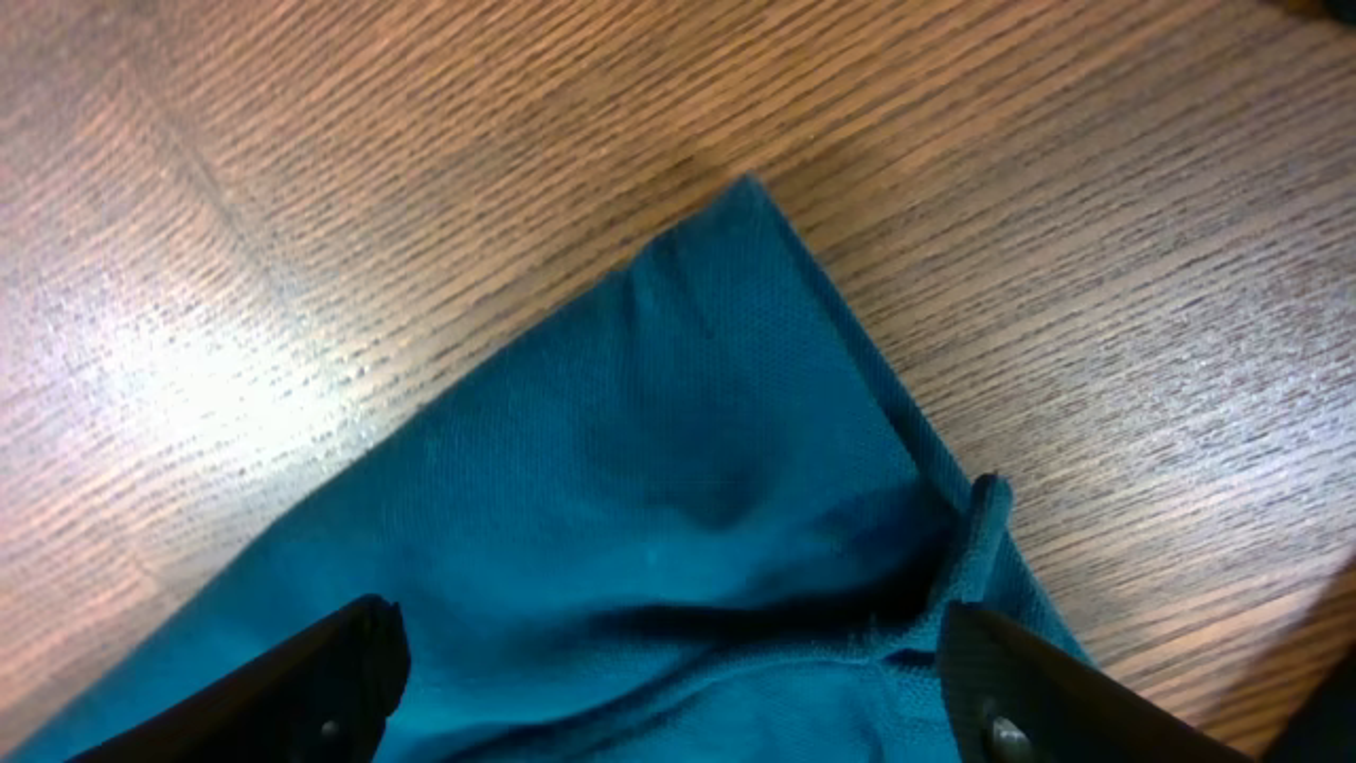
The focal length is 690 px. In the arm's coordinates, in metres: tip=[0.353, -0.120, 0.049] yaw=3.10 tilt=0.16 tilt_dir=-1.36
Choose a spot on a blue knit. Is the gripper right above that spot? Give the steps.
Blue knit: at (670, 526)
Where the gripper would land: (682, 482)
Offset right in the picture ≈ -0.003 m
Offset up in the picture ≈ -0.010 m
Picture right, in the arm's axes = (cos(yaw), sin(yaw)) = (cos(3.10), sin(3.10)) = (-0.999, 0.042)
Picture up, in the arm's axes = (-sin(yaw), cos(yaw)) = (-0.042, -0.999)
Move = offset right × picture right + offset up × picture up = -0.003 × (-0.999, 0.042) + (-0.010) × (-0.042, -0.999) = (0.003, 0.010) m
Target = tip + move = (0.353, -0.120) + (0.003, 0.010) = (0.356, -0.110) m
Distance to move = √(0.003² + 0.010²) = 0.010 m
Lined up (within 0.02 m)? 0.010 < 0.02, so yes
